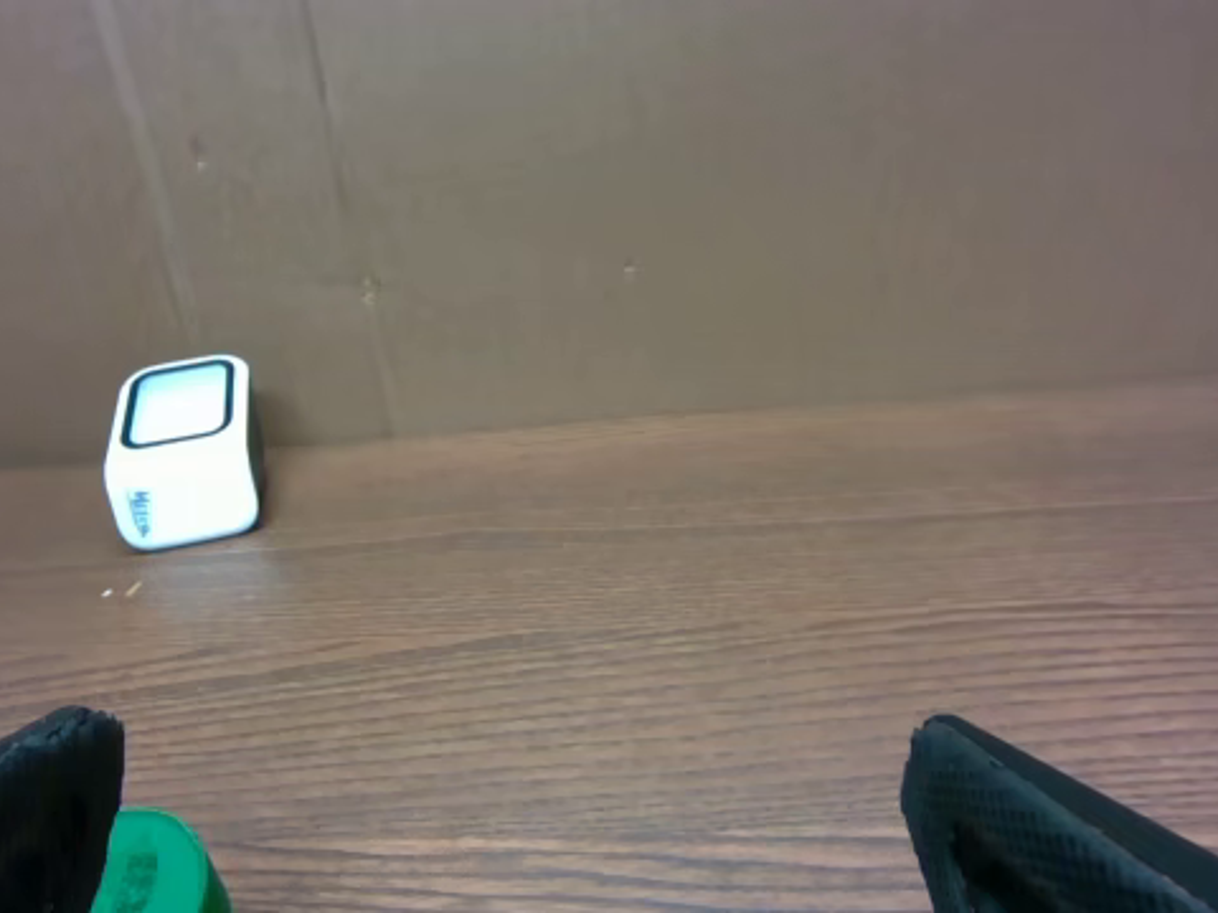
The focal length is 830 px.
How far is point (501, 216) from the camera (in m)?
0.572
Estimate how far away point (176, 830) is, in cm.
21.7
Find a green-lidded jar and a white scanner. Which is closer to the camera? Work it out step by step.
Green-lidded jar: at (158, 871), depth ≈ 20.7 cm
White scanner: at (186, 455), depth ≈ 51.3 cm
Depths: 20.7 < 51.3
Answer: green-lidded jar
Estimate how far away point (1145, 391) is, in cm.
56.5
